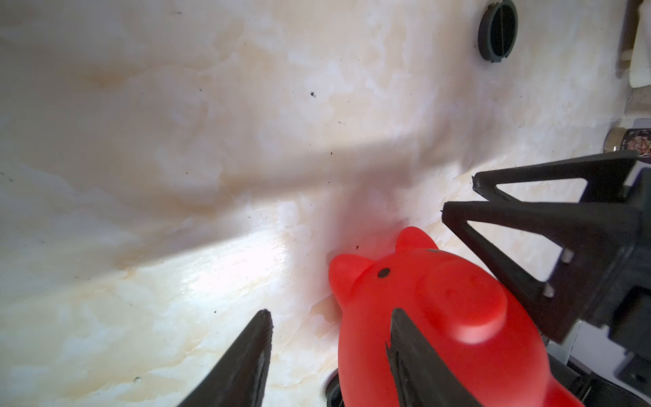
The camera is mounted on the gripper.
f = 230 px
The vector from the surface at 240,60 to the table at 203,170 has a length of 5.0 centimeters.
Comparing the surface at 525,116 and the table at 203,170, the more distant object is the surface at 525,116.
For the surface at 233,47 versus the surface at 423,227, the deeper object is the surface at 423,227.
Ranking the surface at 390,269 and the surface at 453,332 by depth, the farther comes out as the surface at 390,269.
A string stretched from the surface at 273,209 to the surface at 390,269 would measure 7.2 centimeters.
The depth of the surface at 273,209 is 12.8 centimeters.
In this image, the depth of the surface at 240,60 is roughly 10.2 centimeters.
